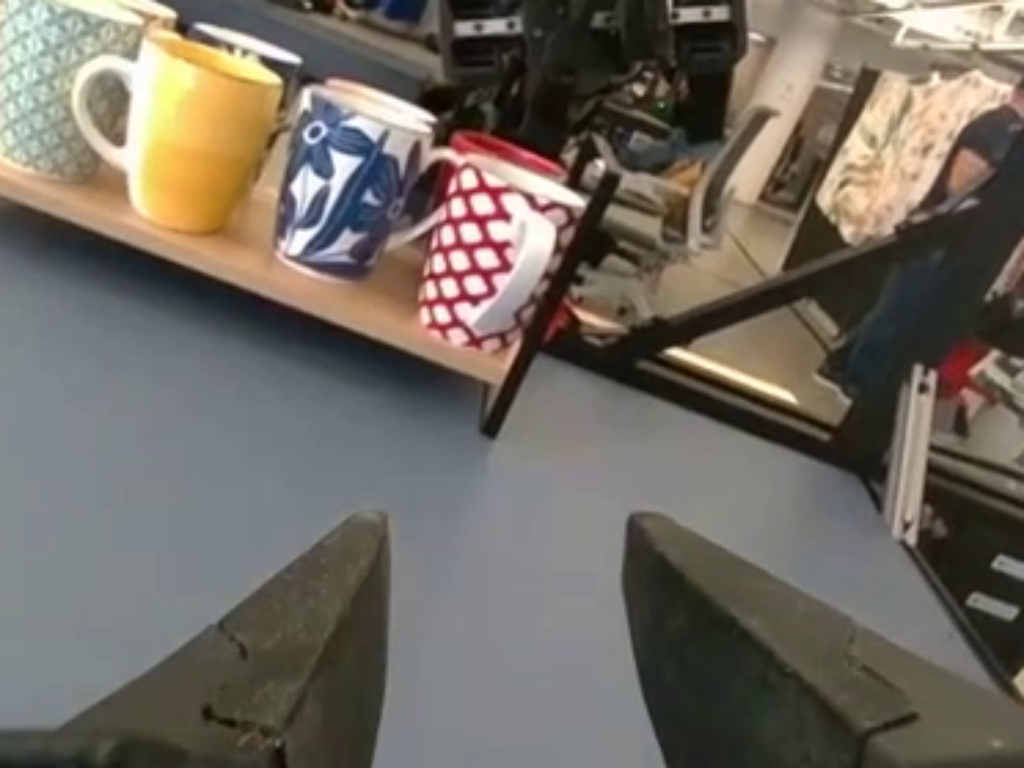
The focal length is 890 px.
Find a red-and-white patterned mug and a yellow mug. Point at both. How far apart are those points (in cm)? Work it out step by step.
Red-and-white patterned mug: pixel (505, 218), depth ~ 50.9 cm
Yellow mug: pixel (205, 97), depth ~ 51.5 cm
Offset across the image ~ 18.7 cm
Depth offset = 51.5 - 50.9 = 0.6 cm
Total distance = sqrt(offset across the image**2 + depth offset**2) = sqrt(18.7**2 + 0.6**2) = 18.7 cm
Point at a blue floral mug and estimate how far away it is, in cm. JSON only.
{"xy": [361, 152], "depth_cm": 52.9}
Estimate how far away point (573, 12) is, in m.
0.502
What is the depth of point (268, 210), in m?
0.656
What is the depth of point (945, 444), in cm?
77.6
